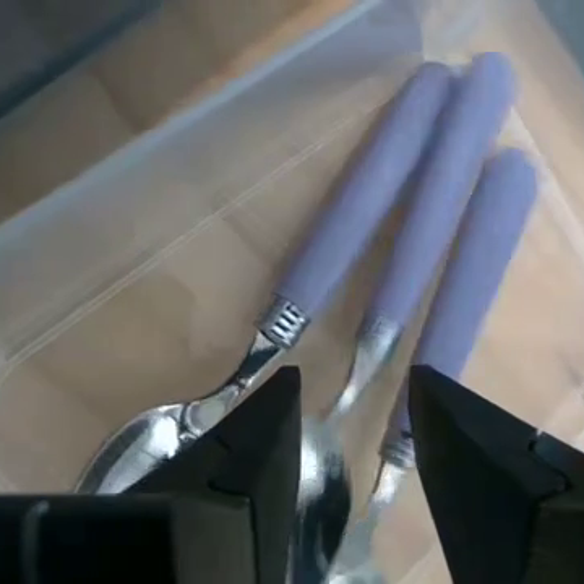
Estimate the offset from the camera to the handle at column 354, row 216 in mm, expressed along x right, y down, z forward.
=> [11, -21, 138]
